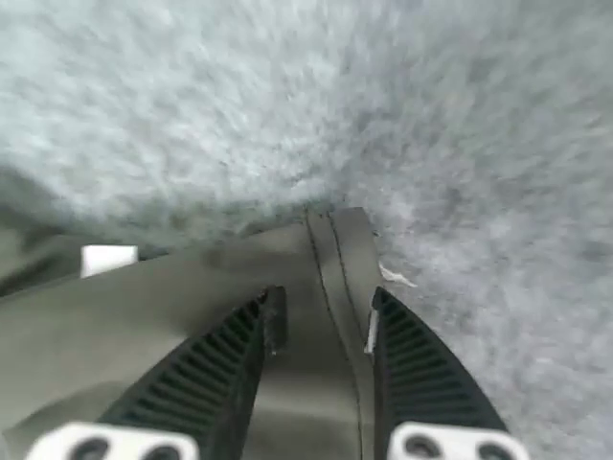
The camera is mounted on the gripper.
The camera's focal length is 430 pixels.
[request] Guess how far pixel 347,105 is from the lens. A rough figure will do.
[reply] 123 mm
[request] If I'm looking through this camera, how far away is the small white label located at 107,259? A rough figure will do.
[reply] 141 mm
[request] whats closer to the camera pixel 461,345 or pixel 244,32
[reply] Pixel 244,32
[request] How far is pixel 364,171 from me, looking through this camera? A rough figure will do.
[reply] 132 mm
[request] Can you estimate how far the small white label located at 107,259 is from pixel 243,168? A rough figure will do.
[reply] 54 mm
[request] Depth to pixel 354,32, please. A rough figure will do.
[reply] 115 mm
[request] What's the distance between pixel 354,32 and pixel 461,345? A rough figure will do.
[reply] 115 mm
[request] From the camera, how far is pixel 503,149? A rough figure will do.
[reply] 127 mm
